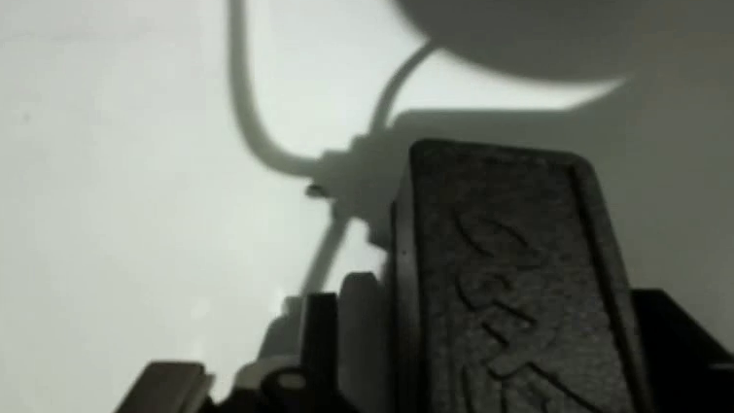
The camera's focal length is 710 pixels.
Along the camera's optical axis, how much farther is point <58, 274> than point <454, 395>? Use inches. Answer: Approximately 3 inches.
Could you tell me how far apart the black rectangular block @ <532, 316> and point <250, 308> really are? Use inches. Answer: Approximately 3 inches.
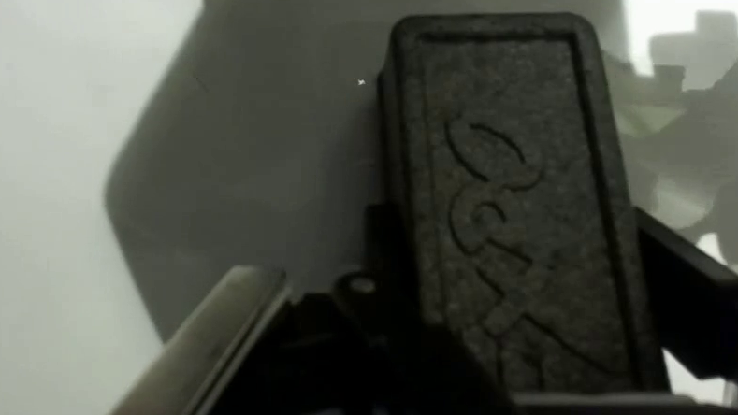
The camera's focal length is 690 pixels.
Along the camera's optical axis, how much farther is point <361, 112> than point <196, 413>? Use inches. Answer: Approximately 4 inches.
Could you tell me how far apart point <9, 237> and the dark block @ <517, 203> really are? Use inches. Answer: Approximately 5 inches.
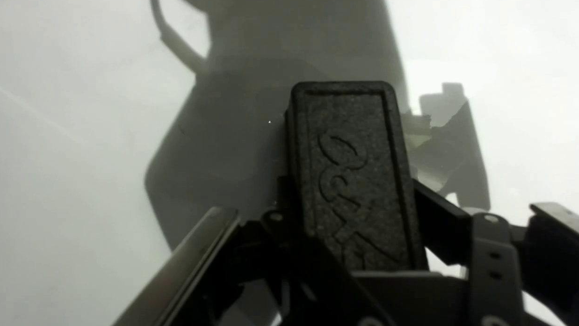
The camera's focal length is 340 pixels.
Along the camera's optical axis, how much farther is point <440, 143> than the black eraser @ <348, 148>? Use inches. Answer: Approximately 2 inches.
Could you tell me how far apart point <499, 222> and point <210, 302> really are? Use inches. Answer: Approximately 4 inches.
